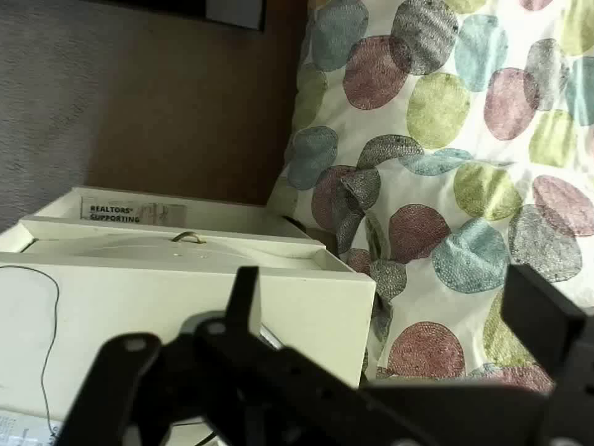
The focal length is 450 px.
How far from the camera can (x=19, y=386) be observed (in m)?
0.477

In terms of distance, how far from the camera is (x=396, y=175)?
817 millimetres

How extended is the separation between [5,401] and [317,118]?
2.363 feet

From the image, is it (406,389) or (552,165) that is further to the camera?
(552,165)

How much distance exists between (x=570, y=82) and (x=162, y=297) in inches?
36.63

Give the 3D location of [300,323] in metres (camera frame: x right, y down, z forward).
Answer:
(0.004, 0.122, 0.552)

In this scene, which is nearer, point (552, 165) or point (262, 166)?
point (552, 165)

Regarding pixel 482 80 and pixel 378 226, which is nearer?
pixel 378 226

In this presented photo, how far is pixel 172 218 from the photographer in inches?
42.87

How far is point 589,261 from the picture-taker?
69.6 centimetres

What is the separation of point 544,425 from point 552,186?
2.692ft

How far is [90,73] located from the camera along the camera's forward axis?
1.098 m

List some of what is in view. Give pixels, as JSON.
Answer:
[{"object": "nightstand", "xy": [147, 327]}]

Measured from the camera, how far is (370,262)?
2.664ft

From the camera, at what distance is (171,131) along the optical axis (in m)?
1.173

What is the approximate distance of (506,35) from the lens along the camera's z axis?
88.1cm

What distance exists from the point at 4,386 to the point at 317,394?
0.514 m

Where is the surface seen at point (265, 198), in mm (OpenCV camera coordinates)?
(-89, -68, 1263)
